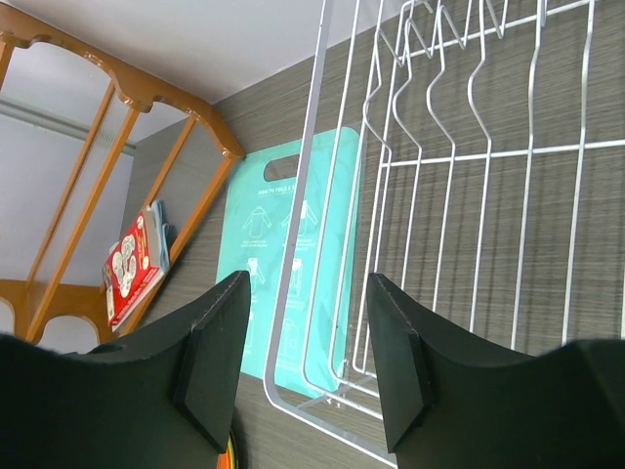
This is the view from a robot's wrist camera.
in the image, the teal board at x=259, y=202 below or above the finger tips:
Above.
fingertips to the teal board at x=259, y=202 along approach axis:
29.0 cm.
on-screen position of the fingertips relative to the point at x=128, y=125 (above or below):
Below.
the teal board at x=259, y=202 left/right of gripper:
Left.
